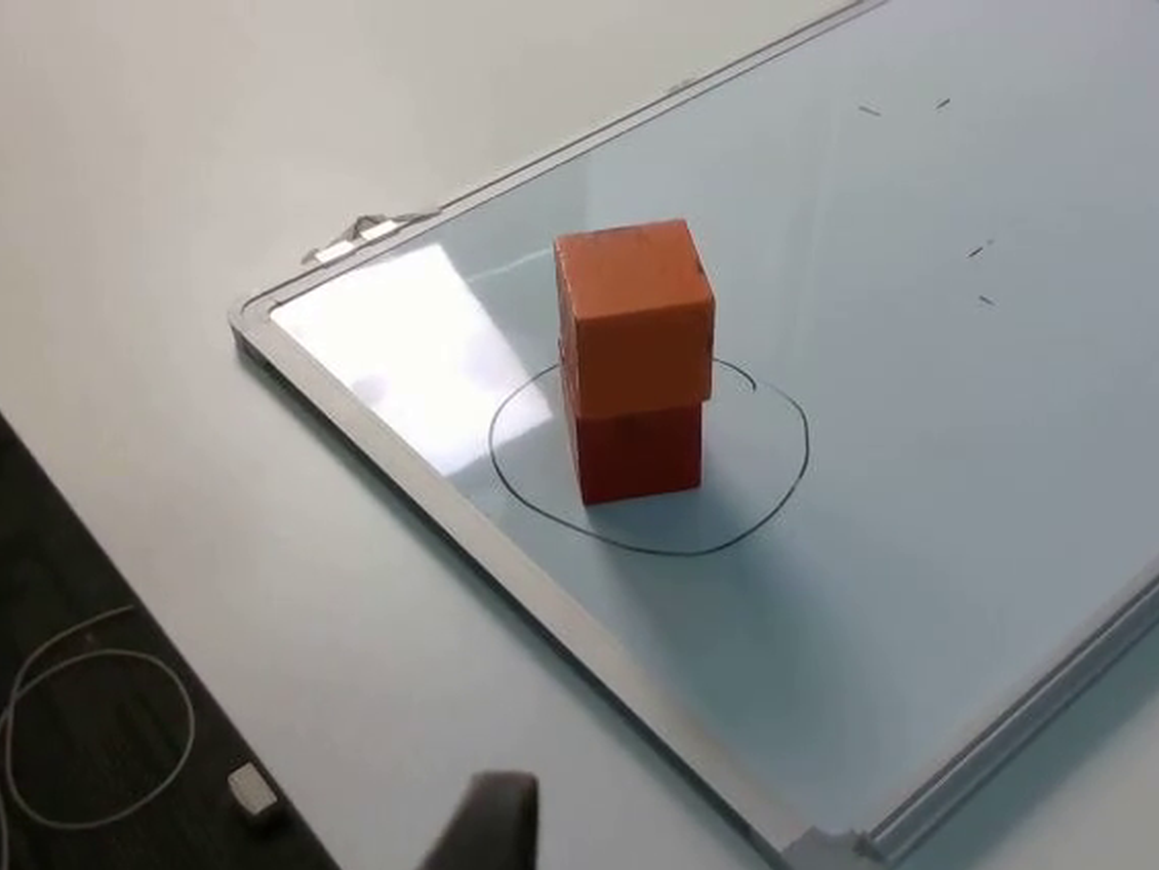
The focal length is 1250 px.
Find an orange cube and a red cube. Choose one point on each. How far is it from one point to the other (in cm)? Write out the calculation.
Orange cube: pixel (634, 308), depth ≈ 43.9 cm
Red cube: pixel (634, 444), depth ≈ 49.2 cm
Gap across the image ≈ 4.4 cm
Depth gap = 49.2 - 43.9 = 5.3 cm
Total distance = √(gap across the image² + depth gap²) = √(4.4² + 5.3²) = 6.9 cm
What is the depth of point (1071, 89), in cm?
71.5
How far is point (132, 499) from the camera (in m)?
0.536
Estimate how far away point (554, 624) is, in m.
0.480
